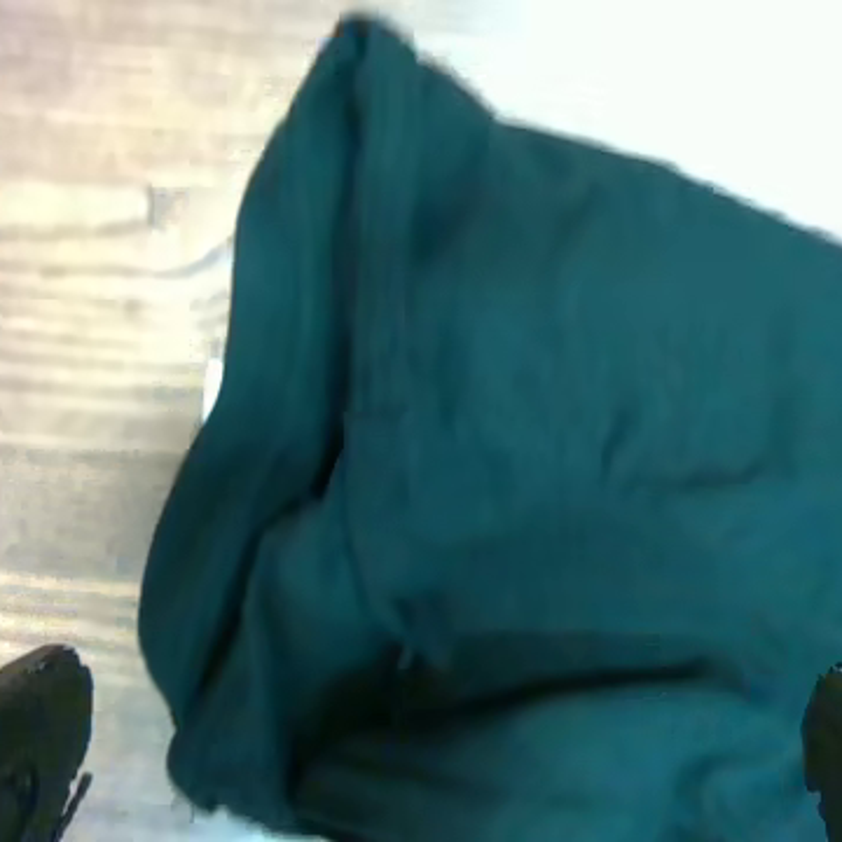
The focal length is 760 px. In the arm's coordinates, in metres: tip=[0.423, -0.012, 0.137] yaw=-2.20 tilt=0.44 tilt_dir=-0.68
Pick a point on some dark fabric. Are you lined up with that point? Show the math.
Dark fabric: pixel (630, 459)
Spot straight below the gripper: (439, 529)
Gap right in the image: about 0.056 m
Gap up in the image: about 0.022 m
Image right, in the arm's axes = (cos(yaw), sin(yaw)) = (cos(-2.20), sin(-2.20)) = (-0.589, -0.808)
Image up, in the arm's axes = (-sin(yaw), cos(yaw)) = (0.808, -0.589)
Move = gap right * image right + gap up * image up = 0.056 * (-0.589, -0.808) + 0.022 * (0.808, -0.589) = (-0.015, -0.058) m
Target = tip + move = (0.423, -0.012) + (-0.015, -0.058) = (0.408, -0.070) m
Length of the move = sqrt((-0.015)^2 + (-0.058)^2) = 0.060 m
Lined up (within 0.02 m)? 0.060 >= 0.02, so no
